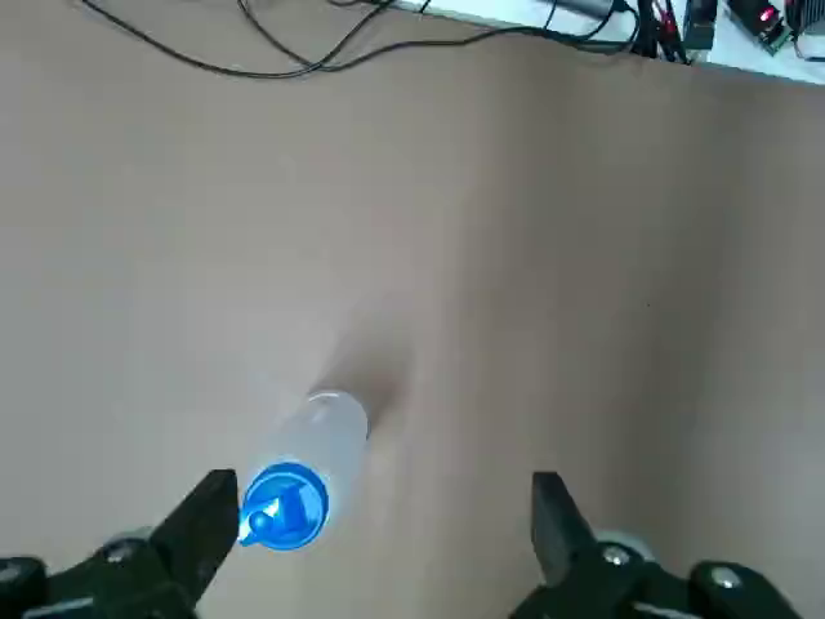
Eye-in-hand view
Prompt: pointing at the blue cap: required horizontal and vertical move
Give it in cm.
Response: Shift it 8.9 cm to the left and 11.6 cm down.

Prompt: If I'm looking through this camera, how far away is the blue cap? Give it in cm.
Response: Maybe 36.4 cm.

